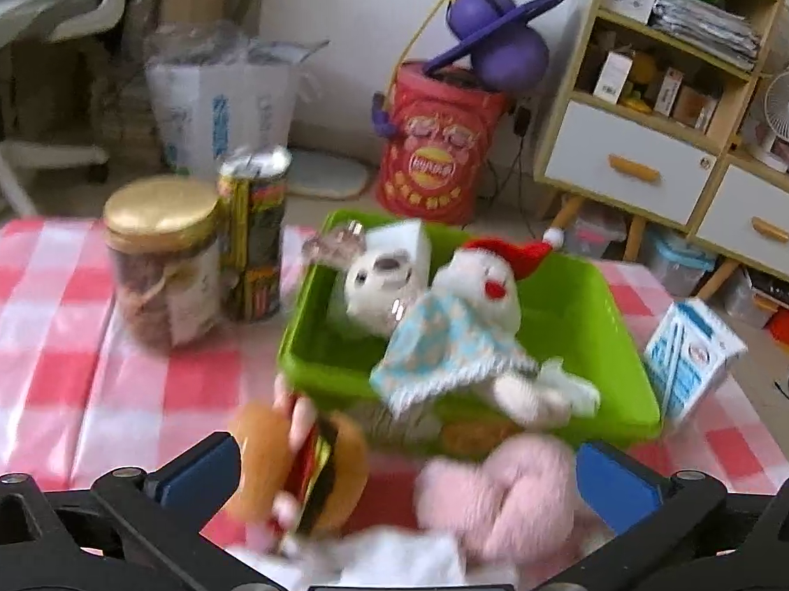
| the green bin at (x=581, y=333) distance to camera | 0.455 m |
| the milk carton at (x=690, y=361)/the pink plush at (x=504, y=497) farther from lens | the milk carton |
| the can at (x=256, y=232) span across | 0.042 m |
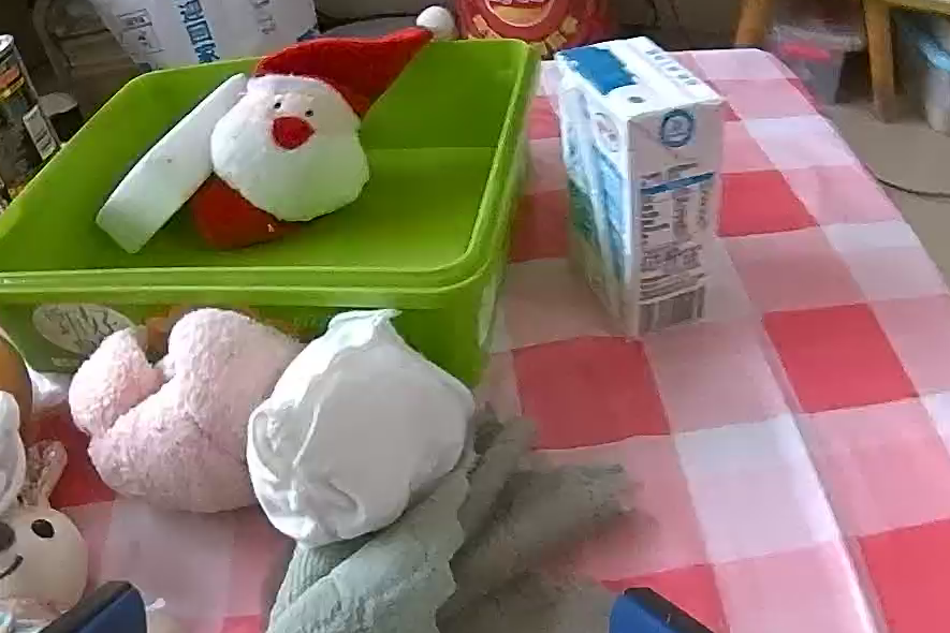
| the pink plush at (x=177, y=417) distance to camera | 0.262 m |
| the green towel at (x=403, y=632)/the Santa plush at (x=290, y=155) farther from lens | the Santa plush |
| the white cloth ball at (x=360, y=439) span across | 0.069 m |
